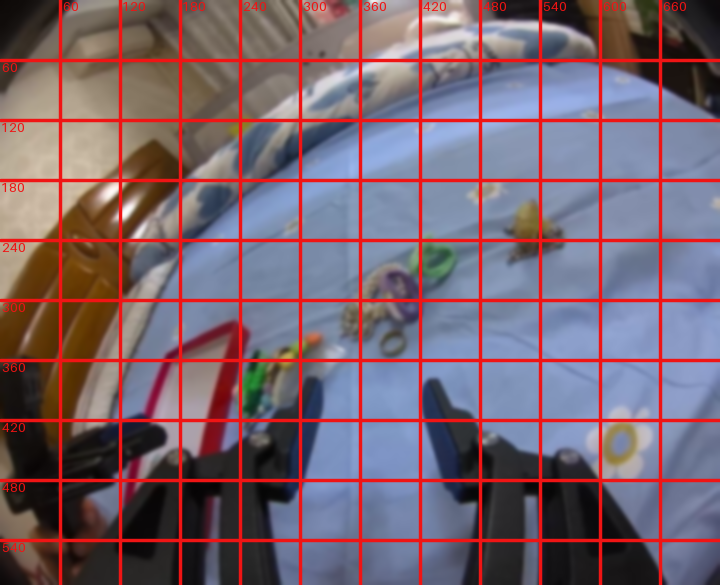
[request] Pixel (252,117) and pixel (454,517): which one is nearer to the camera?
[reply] pixel (454,517)
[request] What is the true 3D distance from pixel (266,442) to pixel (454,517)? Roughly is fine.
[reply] 127 mm
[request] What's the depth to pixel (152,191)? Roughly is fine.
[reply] 1225 mm
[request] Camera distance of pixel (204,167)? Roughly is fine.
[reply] 956 mm
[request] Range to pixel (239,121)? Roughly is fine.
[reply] 1366 mm
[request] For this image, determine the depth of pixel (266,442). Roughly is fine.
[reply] 74 mm
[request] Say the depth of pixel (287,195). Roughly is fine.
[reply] 640 mm
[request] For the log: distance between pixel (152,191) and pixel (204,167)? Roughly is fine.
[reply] 600 mm
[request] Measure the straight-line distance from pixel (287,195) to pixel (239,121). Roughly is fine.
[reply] 1194 mm
